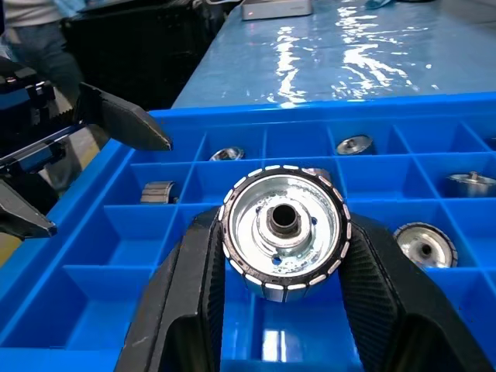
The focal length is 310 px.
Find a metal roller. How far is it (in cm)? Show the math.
Pixel: (284, 216)
Opposite edges: (245, 176), (324, 280)
Apparent size = √((324 - 245)² + (280 - 176)²) = 131 px
Physical size ≈ 3.8 cm
Distance = focal length × physical size / apparent size = 310 × 3.8 / 131 = 9.0 cm
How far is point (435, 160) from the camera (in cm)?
22.0
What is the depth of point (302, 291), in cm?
7.9
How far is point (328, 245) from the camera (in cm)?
8.3
